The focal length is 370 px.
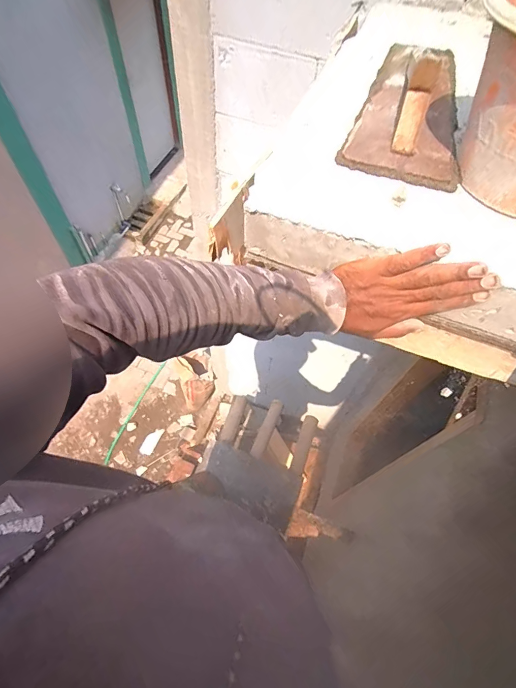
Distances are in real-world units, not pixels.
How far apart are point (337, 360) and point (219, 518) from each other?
1.850 m

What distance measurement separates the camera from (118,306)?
0.320 m

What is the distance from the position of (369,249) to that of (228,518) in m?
0.342

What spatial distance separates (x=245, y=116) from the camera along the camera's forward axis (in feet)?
3.890

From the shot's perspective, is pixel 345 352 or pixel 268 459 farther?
pixel 345 352

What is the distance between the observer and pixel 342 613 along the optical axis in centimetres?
107.3

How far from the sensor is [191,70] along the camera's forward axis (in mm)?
1143

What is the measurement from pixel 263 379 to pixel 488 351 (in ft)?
7.581

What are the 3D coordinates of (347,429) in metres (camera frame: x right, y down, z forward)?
(0.662, 0.636, 2.719)

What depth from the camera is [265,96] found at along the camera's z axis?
1131mm

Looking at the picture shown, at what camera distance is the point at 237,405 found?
1.574 m

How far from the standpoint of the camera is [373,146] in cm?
50.0

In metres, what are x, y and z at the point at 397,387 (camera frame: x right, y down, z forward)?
(0.662, 0.205, 1.731)

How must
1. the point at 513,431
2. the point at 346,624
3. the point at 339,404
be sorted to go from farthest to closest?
the point at 339,404
the point at 346,624
the point at 513,431

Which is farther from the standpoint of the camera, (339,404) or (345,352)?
(339,404)

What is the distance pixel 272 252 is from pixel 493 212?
0.278 m

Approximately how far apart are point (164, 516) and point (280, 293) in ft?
0.828

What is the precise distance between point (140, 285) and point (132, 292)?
1.2cm

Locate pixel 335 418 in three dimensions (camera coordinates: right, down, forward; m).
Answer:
(0.606, 0.579, 2.846)

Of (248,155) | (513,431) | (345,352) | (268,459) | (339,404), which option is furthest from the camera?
(339,404)

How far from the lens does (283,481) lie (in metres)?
1.410

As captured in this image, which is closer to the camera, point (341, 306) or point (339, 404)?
point (341, 306)

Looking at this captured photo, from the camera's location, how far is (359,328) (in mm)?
467
